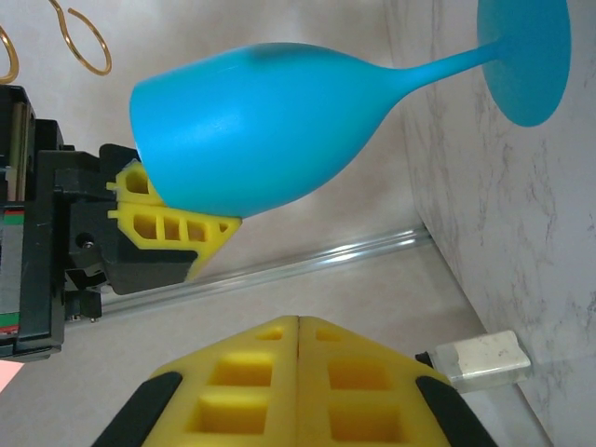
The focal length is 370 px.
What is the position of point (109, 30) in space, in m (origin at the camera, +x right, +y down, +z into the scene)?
(-0.301, -0.308, 0.579)

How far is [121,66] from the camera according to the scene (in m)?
0.61

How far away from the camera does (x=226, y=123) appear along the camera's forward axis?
13.8 cm

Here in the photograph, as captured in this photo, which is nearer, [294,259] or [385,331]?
[385,331]

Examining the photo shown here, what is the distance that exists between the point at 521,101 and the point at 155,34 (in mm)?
590

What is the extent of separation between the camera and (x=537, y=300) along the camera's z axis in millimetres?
310

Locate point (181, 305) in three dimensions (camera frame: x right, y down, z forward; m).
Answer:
(-0.271, 0.197, 0.854)

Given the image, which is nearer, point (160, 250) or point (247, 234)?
point (160, 250)

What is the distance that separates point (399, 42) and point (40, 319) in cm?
57.1

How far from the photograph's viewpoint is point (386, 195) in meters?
0.76

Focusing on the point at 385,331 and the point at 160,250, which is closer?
the point at 160,250

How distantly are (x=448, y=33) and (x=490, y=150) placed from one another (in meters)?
0.12

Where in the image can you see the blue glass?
(246, 130)

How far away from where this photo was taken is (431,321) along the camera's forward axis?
2.028ft

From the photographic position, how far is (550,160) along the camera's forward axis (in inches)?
9.42

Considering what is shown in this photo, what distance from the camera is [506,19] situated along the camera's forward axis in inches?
6.12

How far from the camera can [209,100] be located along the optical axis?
0.14m

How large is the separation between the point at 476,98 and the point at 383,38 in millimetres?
332
